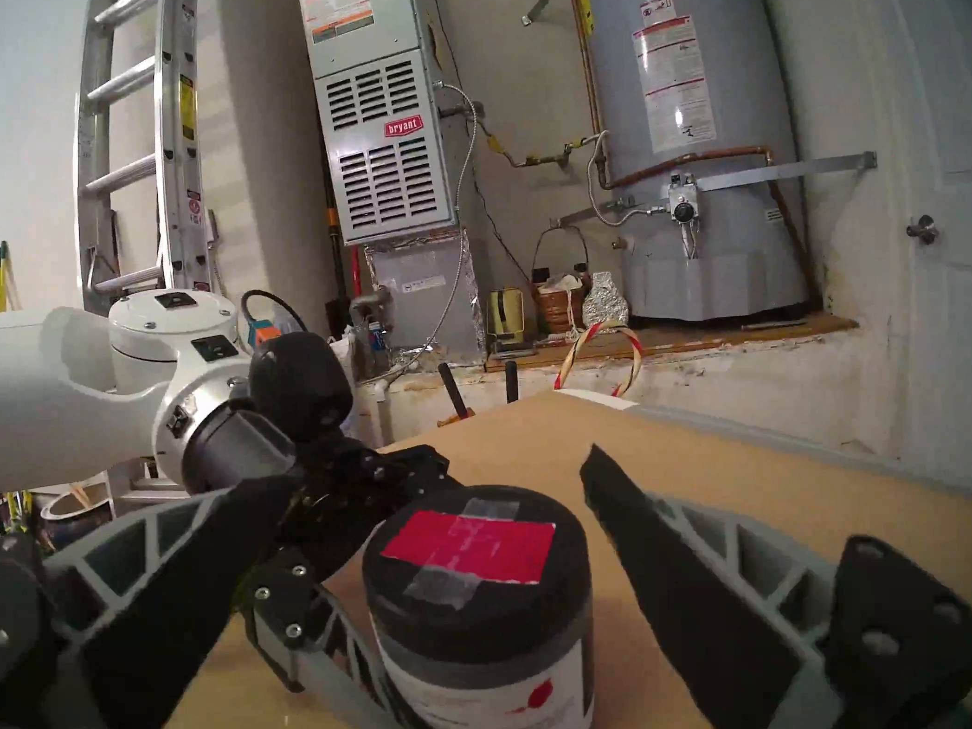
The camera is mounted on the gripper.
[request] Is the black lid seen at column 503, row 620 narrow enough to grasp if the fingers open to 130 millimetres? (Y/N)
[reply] Y
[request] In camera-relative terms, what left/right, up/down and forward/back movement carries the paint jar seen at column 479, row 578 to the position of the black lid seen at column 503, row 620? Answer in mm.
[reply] Right 5 millimetres; down 4 millimetres; back 15 millimetres
